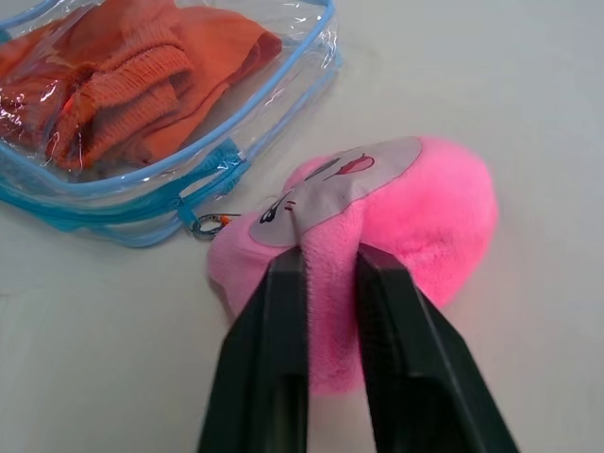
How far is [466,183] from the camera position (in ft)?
0.355

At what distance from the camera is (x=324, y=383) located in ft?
0.300

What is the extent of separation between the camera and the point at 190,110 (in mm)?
187

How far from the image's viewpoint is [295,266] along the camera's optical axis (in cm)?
7.7

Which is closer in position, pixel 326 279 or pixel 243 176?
pixel 326 279

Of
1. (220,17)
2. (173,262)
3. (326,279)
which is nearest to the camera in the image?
(326,279)

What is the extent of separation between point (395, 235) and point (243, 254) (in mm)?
46

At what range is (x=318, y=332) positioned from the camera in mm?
88

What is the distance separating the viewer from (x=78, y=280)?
16.7 cm

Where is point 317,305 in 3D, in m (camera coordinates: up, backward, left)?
(-0.019, -0.087, -0.004)

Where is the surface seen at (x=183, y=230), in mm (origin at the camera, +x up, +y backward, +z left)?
(-3, -171, 52)

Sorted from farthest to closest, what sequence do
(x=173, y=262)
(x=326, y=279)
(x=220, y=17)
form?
(x=220, y=17) > (x=173, y=262) > (x=326, y=279)

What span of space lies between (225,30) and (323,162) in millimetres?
121

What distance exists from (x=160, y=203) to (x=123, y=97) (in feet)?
0.172

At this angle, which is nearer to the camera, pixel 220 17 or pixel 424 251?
pixel 424 251

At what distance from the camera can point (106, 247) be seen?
0.173 metres

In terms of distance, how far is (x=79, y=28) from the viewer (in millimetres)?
214

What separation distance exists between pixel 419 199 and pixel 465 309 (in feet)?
0.166

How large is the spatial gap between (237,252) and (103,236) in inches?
3.61

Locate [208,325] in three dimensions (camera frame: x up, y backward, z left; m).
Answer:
(-0.038, -0.143, 0.035)

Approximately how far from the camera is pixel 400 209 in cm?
9.8

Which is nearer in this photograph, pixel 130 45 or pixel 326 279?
pixel 326 279

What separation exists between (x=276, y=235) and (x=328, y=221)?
2.1 centimetres
